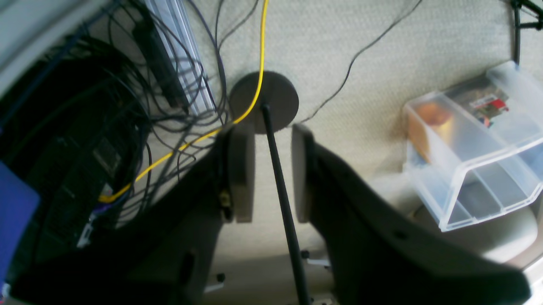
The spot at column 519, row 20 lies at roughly 63 centimeters from the camera.
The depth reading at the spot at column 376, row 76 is 71 centimeters.
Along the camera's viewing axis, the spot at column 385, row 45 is 64 centimeters out.
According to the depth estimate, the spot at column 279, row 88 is 67 centimeters from the camera.
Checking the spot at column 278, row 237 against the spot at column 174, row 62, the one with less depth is the spot at column 174, row 62.
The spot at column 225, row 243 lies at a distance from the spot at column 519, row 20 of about 158 centimeters.
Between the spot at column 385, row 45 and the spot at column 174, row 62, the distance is 56 centimeters.
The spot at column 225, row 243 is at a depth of 144 centimeters.
